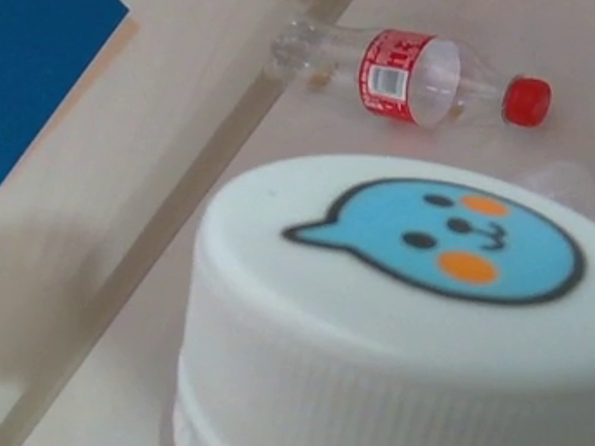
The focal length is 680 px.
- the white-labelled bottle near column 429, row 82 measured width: 2.4 in.
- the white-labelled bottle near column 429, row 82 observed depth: 18.5 in.
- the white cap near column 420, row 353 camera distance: 2.1 in.
